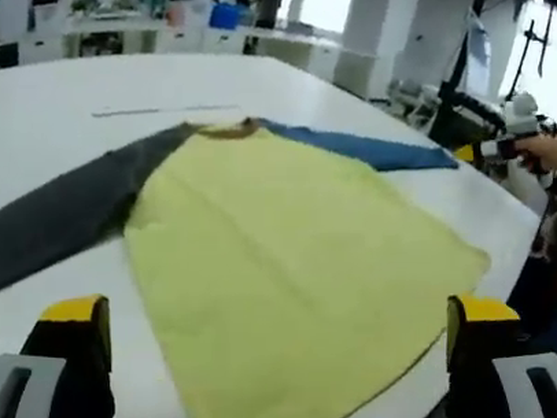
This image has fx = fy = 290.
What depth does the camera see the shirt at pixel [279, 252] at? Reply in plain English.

Along the camera's viewing axis, the shirt at pixel [279, 252] is 272 mm out.

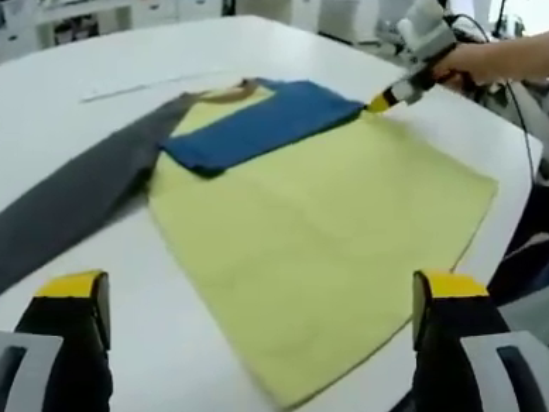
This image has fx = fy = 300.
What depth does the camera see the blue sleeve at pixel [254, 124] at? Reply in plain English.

Along the camera's viewing axis, the blue sleeve at pixel [254, 124] is 395 mm out.

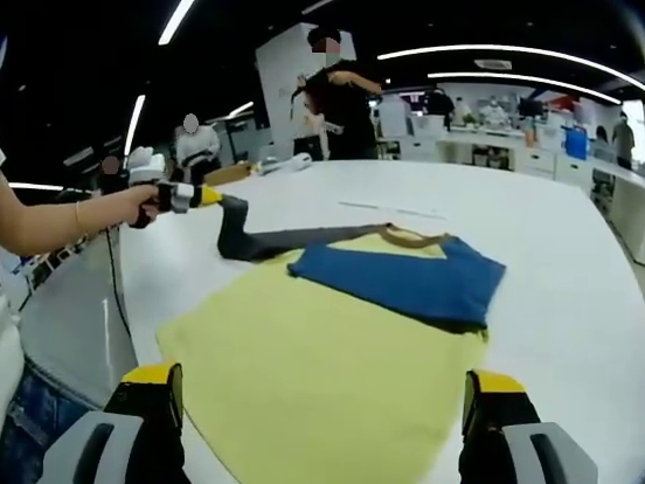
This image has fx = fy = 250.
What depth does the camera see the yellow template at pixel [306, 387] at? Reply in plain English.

Along the camera's viewing axis, the yellow template at pixel [306, 387] is 202 mm out.

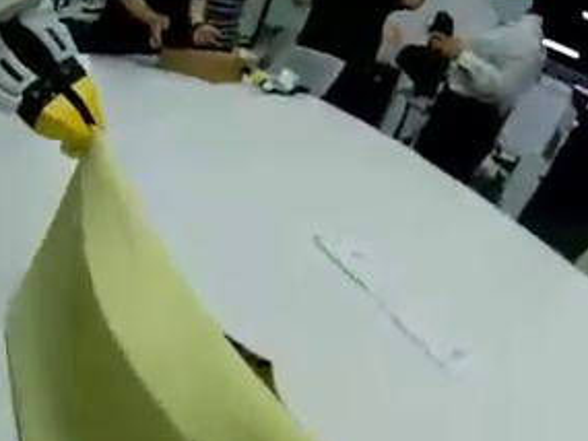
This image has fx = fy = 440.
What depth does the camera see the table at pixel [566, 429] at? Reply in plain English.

Along the camera's viewing axis, the table at pixel [566, 429] is 348 mm out.

